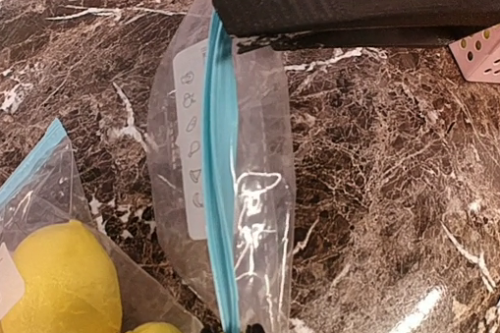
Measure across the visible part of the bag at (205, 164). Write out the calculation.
Physical size: about 9.5 cm
Opposite edges: (149, 168), (292, 158)
Size in pixels = sqrt((292 - 149)^2 + (168 - 158)^2) = 143 px
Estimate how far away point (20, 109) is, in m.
0.24
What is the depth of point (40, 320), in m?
0.12
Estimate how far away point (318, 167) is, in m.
0.22
